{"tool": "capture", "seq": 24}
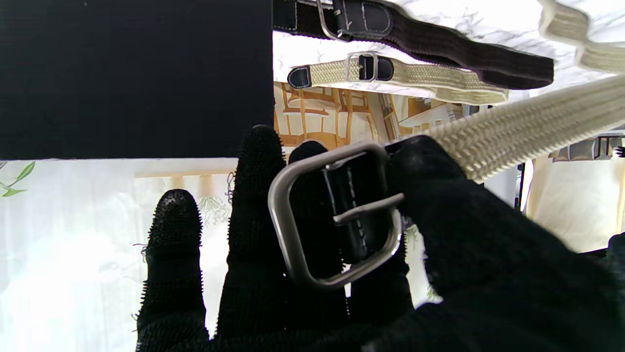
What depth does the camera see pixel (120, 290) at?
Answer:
50.7 cm
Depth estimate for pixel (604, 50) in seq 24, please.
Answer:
35.5 cm
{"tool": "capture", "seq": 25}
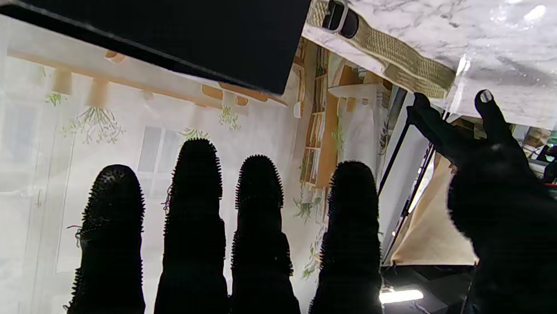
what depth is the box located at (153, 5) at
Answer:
12.4 cm
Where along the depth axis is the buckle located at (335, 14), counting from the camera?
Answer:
39.4 cm
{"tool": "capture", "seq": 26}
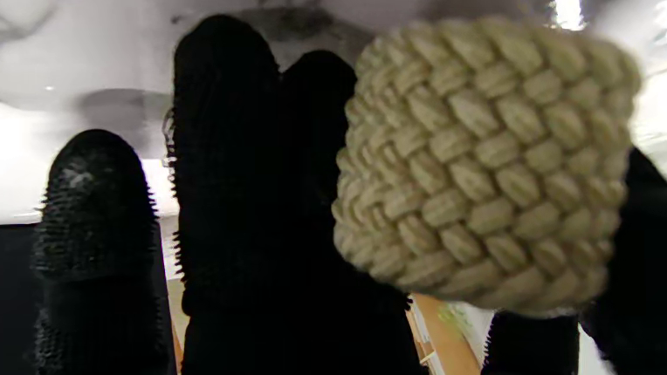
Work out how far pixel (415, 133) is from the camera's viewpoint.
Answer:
6.2 cm
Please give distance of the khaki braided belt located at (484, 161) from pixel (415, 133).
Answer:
1.0 cm
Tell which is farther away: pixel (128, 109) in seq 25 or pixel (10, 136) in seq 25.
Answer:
pixel (128, 109) in seq 25
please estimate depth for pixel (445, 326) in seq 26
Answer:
110.1 cm
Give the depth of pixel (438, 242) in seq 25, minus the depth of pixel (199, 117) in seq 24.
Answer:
259.4 cm
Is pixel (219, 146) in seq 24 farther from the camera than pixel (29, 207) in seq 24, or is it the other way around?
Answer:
pixel (29, 207) in seq 24
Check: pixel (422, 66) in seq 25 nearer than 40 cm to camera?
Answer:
no
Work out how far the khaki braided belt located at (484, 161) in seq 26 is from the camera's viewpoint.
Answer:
5.9 cm
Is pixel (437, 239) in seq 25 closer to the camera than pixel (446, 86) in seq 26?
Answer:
no
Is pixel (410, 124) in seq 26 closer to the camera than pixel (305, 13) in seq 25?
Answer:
yes
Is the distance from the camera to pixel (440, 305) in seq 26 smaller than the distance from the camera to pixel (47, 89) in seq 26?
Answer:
no
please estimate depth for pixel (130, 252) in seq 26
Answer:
9.6 cm
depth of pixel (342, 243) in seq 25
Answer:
11.1 cm
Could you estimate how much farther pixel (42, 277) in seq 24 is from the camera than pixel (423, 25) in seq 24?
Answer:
16.6 cm
